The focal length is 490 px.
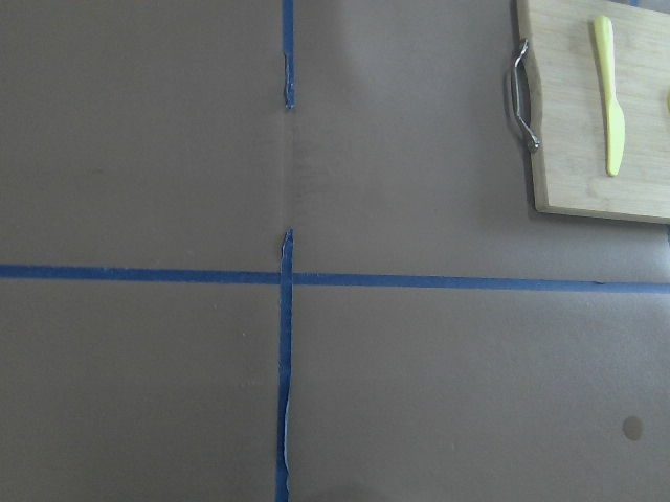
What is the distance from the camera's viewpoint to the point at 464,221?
17.45 inches

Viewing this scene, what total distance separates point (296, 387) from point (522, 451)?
20.5 cm

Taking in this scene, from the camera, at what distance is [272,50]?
16.78 inches

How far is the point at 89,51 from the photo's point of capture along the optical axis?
0.39m

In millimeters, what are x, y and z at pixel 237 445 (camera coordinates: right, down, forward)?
(-73, 141, 359)

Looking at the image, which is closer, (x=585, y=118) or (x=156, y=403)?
(x=156, y=403)

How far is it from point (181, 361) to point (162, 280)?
62 mm

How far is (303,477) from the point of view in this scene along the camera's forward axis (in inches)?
14.45

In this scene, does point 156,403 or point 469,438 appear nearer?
point 156,403

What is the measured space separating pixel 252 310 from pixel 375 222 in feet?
0.42

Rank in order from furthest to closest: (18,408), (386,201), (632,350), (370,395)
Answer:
(632,350), (386,201), (370,395), (18,408)

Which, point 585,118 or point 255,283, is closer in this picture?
point 255,283

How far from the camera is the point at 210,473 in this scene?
351mm

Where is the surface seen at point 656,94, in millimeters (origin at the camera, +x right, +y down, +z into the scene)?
(341, -169, 514)

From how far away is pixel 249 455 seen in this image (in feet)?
1.18

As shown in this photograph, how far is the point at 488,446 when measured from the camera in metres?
0.41

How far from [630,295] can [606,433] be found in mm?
134

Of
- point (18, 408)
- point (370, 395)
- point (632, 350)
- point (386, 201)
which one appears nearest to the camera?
point (18, 408)

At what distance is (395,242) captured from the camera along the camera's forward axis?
1.383 feet

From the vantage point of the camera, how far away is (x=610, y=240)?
0.48 m

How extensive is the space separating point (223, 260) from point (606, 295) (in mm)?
360

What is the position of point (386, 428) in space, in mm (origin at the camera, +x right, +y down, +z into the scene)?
(41, 140, 390)

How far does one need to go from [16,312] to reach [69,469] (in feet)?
0.37
